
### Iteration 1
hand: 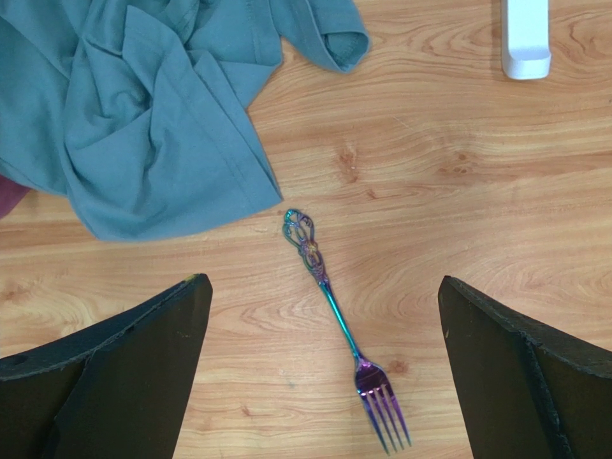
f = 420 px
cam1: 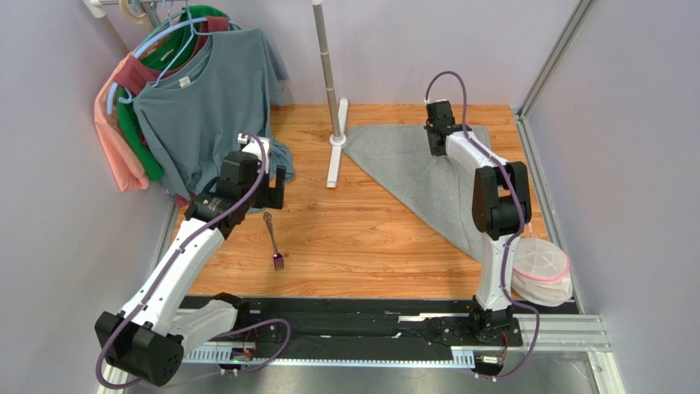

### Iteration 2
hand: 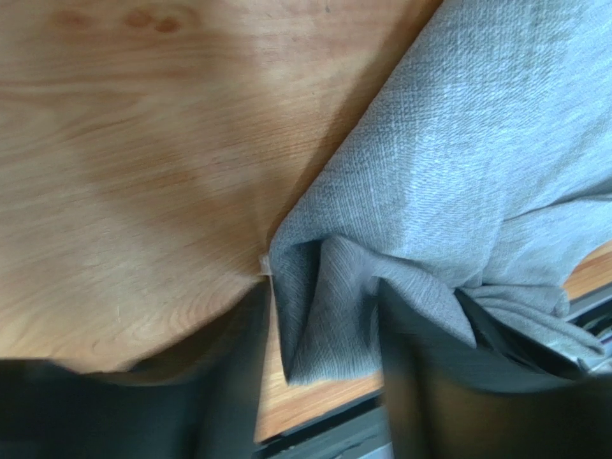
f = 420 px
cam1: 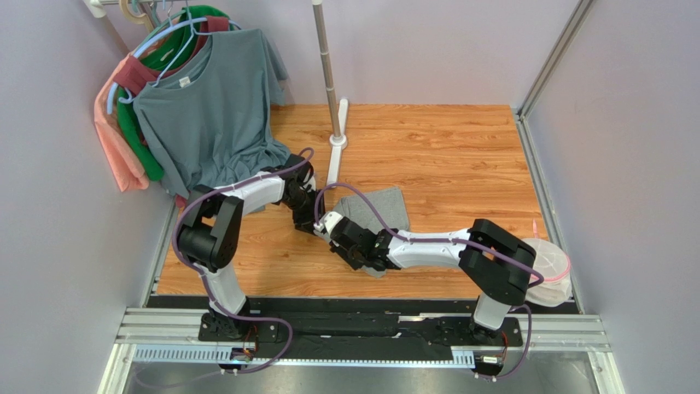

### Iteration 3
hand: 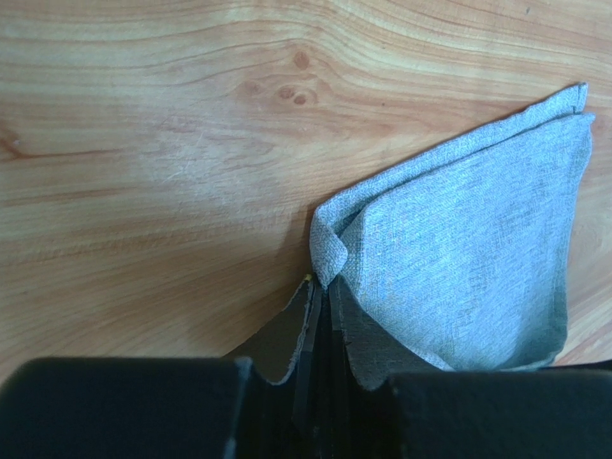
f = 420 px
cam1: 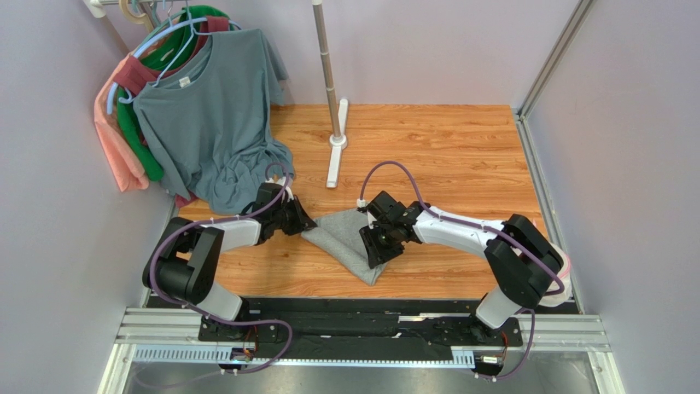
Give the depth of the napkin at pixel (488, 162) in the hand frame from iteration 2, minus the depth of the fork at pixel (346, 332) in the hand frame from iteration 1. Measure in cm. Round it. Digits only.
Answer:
-19
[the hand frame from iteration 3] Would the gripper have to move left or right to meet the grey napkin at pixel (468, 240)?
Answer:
right
